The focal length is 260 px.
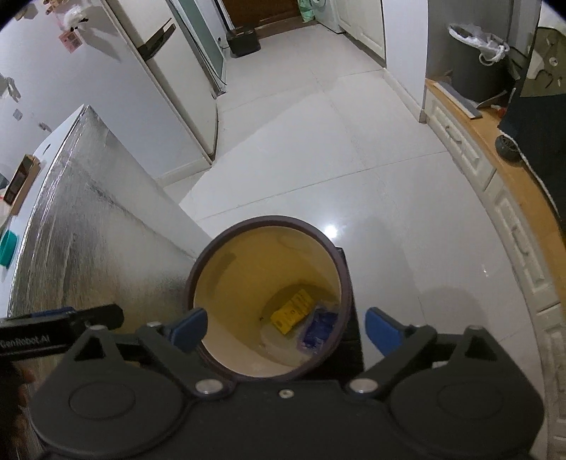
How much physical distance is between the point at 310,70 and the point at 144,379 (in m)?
1.862

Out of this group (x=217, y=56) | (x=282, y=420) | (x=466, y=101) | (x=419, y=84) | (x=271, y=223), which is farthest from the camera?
(x=217, y=56)

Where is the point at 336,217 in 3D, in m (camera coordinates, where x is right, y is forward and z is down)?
(0.176, 0.962, -0.104)

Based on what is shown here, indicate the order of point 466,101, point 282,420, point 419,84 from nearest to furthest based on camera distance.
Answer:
point 282,420
point 466,101
point 419,84

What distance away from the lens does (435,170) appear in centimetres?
94.3

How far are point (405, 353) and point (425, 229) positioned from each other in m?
0.913

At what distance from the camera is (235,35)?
1.698m

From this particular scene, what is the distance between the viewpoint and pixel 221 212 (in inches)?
43.55

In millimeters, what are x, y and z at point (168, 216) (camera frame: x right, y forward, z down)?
(-276, 561, -67)

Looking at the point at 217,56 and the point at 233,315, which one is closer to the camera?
the point at 233,315

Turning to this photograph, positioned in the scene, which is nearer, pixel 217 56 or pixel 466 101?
pixel 466 101

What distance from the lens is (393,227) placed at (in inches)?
35.08

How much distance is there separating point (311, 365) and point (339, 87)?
149.0 centimetres

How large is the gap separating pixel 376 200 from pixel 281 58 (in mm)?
1486

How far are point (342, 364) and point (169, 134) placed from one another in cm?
112.1

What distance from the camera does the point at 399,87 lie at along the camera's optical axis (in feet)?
3.693

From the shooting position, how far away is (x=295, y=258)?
1.629 feet

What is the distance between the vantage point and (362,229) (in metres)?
0.918

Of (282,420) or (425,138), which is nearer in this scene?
(282,420)

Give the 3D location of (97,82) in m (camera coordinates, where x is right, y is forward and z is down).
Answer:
(-0.751, 0.677, -0.639)

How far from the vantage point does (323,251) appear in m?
0.380

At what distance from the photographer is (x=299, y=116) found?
1.266 metres

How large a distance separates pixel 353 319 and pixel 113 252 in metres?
0.515
